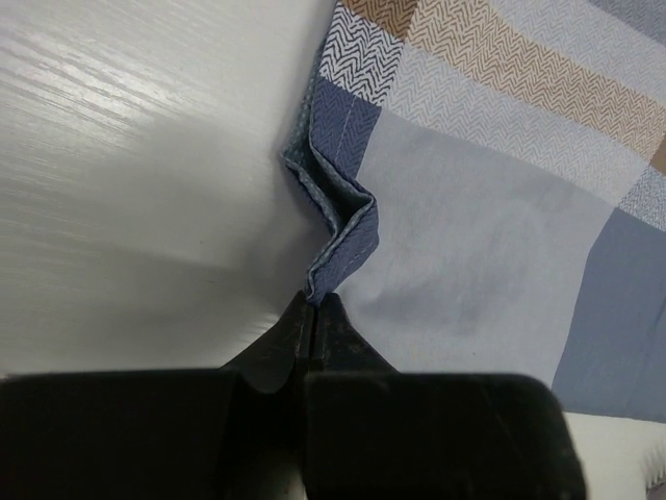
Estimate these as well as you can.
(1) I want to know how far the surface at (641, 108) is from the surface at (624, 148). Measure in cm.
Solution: 2.0
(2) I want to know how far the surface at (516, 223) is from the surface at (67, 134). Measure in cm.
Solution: 18.0
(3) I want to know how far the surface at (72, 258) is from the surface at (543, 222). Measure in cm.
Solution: 19.8
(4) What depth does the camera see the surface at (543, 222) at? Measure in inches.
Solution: 7.8
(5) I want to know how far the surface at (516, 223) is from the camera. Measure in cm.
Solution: 19.0
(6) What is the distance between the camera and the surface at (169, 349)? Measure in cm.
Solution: 14.4
